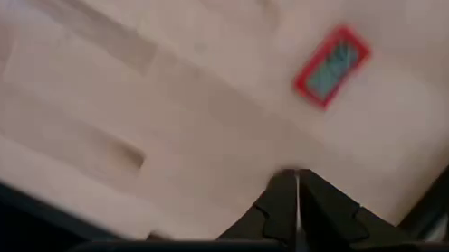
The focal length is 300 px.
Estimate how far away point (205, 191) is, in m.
0.274
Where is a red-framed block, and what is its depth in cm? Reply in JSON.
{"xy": [332, 67], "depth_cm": 23.5}
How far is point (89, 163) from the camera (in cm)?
26.5
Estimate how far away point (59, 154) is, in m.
0.262
